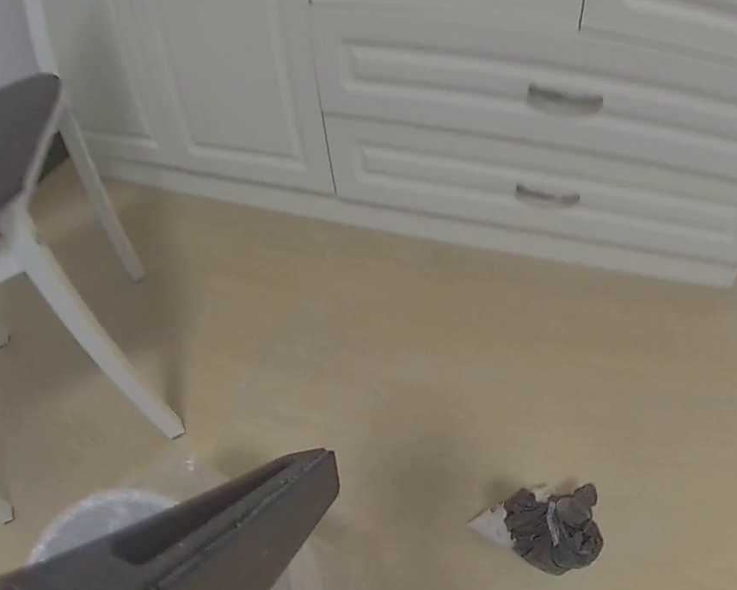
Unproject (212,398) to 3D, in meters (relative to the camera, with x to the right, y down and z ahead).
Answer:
(-0.245, 0.160, 0.717)

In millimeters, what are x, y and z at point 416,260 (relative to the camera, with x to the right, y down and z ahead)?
(89, -65, 851)

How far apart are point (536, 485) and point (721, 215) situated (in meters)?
0.520

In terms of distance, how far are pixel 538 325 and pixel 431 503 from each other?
1.099 ft

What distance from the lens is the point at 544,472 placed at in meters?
0.551

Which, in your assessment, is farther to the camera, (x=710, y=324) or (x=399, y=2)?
(x=710, y=324)

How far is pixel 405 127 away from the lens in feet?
2.295

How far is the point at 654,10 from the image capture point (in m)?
0.405

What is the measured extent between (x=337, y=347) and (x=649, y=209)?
56.1 centimetres

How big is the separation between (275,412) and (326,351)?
125 millimetres

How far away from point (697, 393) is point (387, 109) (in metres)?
0.674

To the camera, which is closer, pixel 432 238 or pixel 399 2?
pixel 399 2

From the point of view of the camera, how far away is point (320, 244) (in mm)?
916

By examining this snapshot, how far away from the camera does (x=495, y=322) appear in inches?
28.63

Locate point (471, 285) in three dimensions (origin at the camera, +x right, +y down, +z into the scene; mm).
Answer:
(182, -15, 790)

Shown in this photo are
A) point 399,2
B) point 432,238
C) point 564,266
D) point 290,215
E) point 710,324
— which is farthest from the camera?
point 290,215

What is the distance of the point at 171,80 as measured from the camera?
32.82 inches

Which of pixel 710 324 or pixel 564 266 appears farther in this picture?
pixel 564 266

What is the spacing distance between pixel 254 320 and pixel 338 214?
276 mm

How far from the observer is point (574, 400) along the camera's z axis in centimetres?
60.9

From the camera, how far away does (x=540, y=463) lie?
22.05 inches

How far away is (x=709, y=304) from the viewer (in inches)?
26.05

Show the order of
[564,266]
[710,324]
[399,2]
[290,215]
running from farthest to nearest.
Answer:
[290,215] → [564,266] → [710,324] → [399,2]
